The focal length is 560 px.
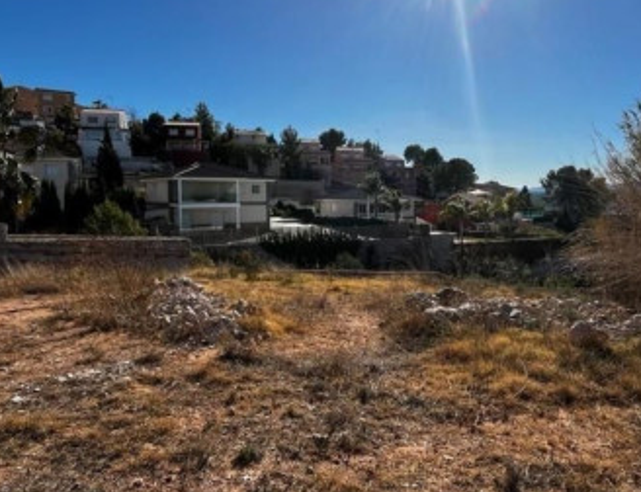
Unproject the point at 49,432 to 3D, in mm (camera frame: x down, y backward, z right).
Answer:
(968, -3030, -1402)

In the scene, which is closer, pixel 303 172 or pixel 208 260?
pixel 208 260

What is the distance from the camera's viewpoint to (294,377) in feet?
13.4

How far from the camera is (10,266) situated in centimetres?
908

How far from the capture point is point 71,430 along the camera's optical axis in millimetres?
3058

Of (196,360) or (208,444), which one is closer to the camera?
(208,444)

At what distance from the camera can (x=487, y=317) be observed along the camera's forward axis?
5.78m

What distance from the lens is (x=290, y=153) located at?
2688 inches

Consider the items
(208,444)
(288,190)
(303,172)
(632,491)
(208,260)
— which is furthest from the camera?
(303,172)

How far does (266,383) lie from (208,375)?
43 centimetres

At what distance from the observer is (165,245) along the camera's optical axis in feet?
33.8

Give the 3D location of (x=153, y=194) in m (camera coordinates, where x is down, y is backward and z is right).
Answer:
(-3.51, -38.23, -11.17)

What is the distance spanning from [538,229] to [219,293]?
92.2 ft

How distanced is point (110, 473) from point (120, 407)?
843mm

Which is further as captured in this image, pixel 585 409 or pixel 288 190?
pixel 288 190

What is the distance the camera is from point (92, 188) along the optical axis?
33260mm

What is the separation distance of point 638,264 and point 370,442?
4668 millimetres

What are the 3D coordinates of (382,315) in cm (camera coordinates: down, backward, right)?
(79, -641, 71)

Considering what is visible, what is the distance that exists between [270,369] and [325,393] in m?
0.65

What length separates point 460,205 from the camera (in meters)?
43.7

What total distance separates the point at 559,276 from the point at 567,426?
7.27 meters

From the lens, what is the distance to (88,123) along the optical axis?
62852 mm

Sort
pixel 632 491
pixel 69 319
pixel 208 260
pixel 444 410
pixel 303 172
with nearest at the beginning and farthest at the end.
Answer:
1. pixel 632 491
2. pixel 444 410
3. pixel 69 319
4. pixel 208 260
5. pixel 303 172
